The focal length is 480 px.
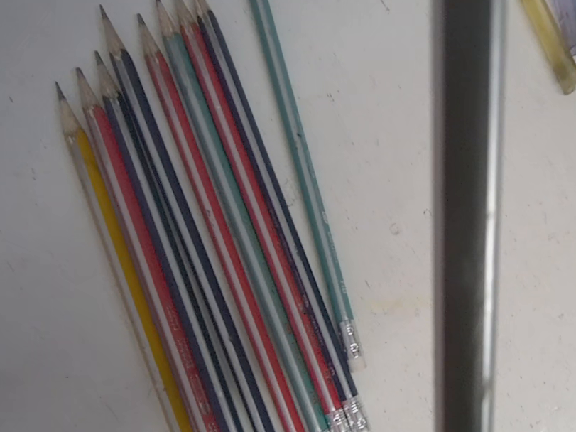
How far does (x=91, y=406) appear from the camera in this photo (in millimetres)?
200

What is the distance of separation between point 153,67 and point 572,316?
0.661 feet

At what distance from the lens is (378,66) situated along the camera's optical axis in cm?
22.5

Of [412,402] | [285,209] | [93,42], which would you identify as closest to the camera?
[412,402]

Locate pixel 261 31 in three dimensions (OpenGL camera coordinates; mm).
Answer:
(-6, 69, -231)

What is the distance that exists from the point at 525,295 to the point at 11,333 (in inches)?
8.02

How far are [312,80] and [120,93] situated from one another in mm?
75

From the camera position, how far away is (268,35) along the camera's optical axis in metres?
0.230

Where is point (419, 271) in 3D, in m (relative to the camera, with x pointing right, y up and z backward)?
(0.057, -0.022, -0.201)

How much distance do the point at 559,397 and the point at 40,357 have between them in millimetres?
209

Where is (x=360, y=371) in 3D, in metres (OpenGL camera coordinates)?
(0.029, -0.061, -0.192)

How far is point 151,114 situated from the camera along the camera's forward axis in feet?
0.740

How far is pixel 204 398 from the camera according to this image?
19.6 centimetres

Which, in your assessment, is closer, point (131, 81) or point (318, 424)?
point (318, 424)

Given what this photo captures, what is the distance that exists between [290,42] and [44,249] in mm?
124

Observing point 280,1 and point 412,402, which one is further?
point 280,1

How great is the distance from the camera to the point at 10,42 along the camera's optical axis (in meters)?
0.238

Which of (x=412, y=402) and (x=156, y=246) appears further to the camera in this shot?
(x=156, y=246)

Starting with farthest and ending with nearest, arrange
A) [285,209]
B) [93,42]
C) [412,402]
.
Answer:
1. [93,42]
2. [285,209]
3. [412,402]

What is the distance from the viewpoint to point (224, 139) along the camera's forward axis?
0.219m

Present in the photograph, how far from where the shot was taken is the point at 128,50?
0.765 ft

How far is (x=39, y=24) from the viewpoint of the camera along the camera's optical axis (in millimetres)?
239
